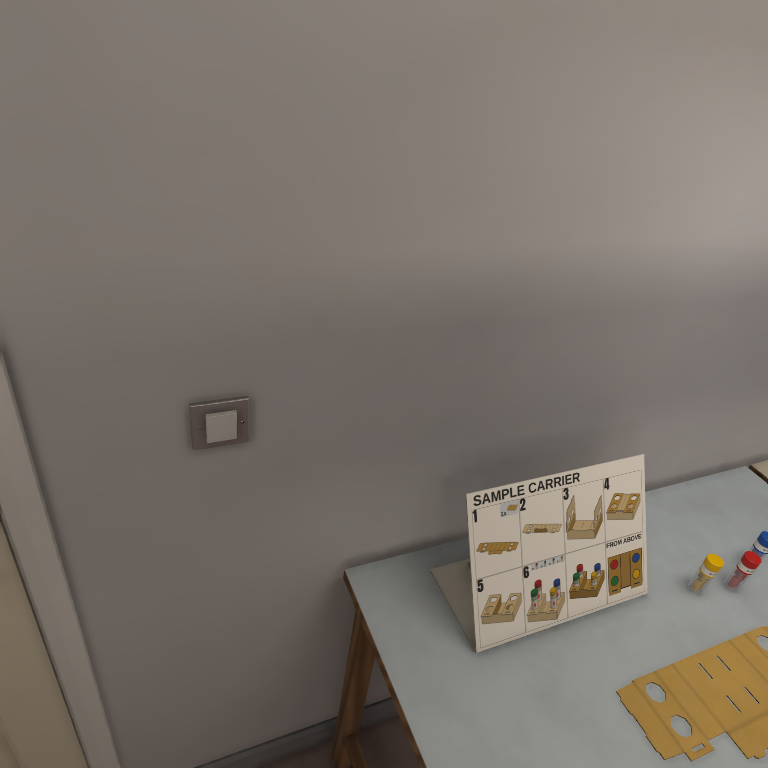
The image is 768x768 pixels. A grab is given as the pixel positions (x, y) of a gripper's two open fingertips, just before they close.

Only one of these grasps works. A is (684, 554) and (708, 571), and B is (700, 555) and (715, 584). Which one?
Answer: B

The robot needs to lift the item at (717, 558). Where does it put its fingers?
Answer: [[696, 561], [721, 578]]

